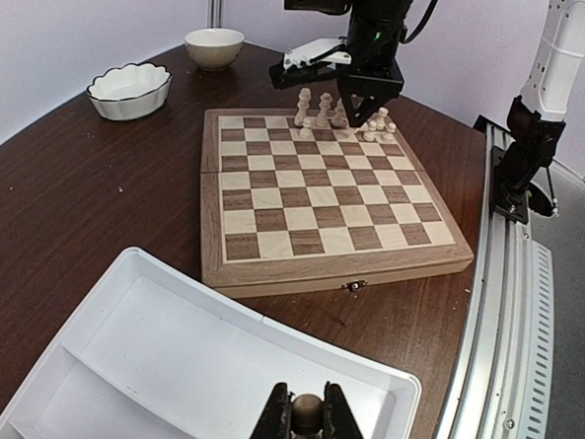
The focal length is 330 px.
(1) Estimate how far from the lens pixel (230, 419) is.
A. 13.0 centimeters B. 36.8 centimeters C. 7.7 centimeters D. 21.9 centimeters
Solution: D
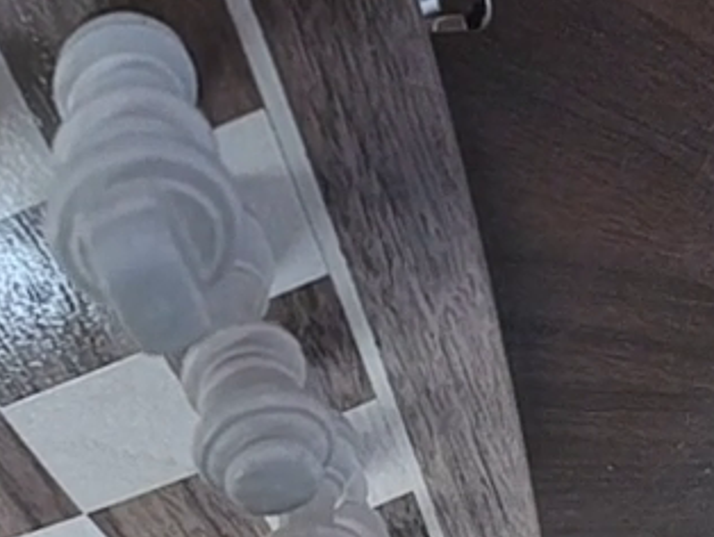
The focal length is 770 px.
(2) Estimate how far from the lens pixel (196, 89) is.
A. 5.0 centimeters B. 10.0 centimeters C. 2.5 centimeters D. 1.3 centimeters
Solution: B
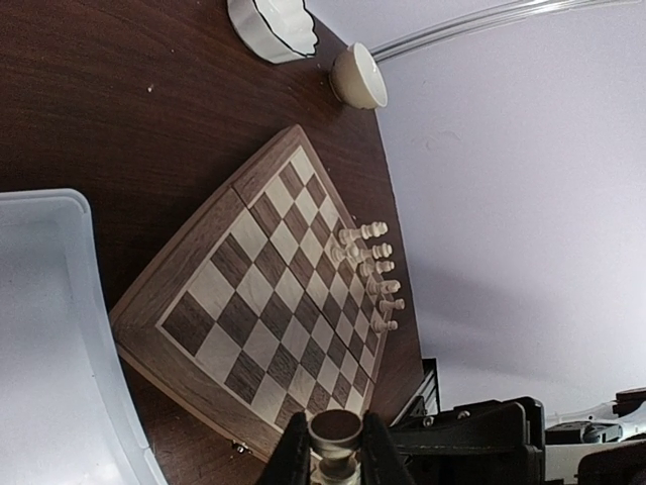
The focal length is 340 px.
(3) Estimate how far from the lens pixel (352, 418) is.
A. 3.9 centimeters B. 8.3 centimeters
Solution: B
